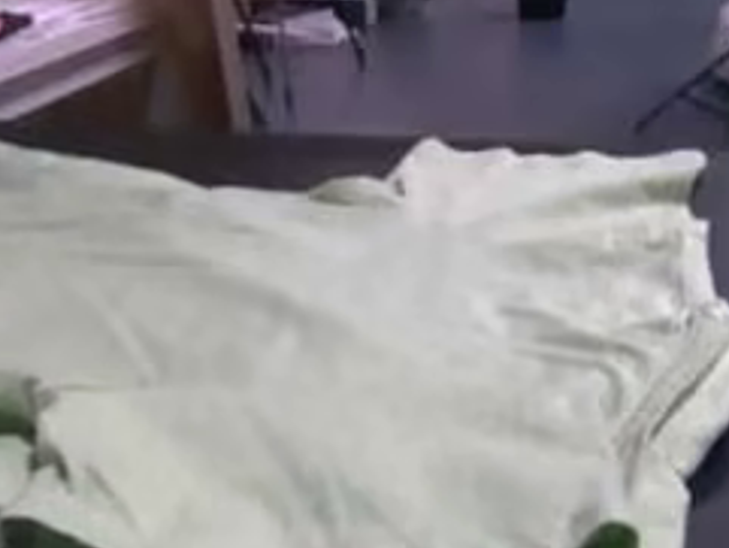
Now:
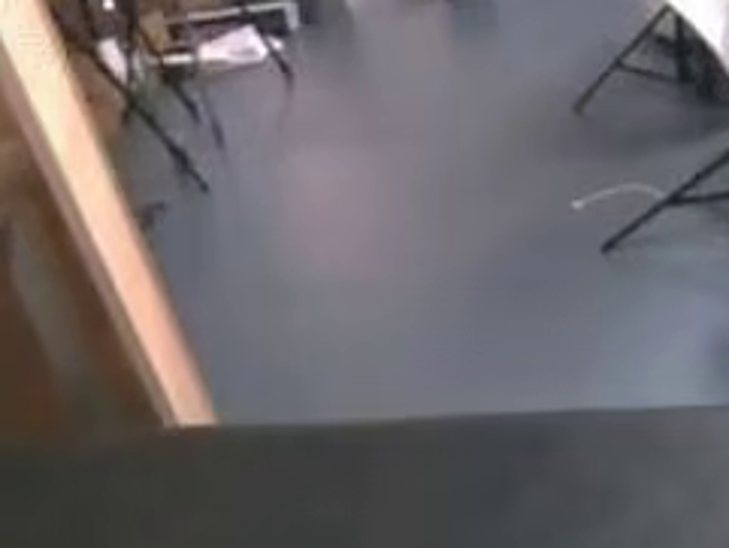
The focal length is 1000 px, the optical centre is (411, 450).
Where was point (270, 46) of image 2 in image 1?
[348, 32]
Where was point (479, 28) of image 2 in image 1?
[550, 47]
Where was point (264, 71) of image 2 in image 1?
[340, 52]
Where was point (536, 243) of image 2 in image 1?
hidden
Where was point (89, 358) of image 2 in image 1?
hidden
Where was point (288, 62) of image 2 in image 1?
[363, 48]
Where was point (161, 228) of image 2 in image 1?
hidden
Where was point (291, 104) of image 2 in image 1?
[362, 84]
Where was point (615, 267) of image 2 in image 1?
hidden
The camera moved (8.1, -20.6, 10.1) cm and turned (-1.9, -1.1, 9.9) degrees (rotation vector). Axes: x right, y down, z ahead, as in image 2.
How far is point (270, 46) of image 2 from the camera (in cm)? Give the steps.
Same point in image 1: (348, 32)
Lens distortion: small
Without the rotation = (348, 32) rotated by (1.9, 1.1, -9.9) degrees = (292, 9)
Parallax in y = 9 - 46 = -37 px
Pixels from centre = 9 - 450 = -441 px
Depth = (focal length * move down - pixels from centre * move ahead) / parallax = (1000 * (-20.6) - (-441) * 10.1) / (-37) = (-20600 - (-4454.1)) / (-37) = -16145.9 / (-37) = 436.4 cm
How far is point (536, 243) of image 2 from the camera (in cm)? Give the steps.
Same point in image 1: hidden, so can't triangulate
Depth by eye: about 241.8 cm
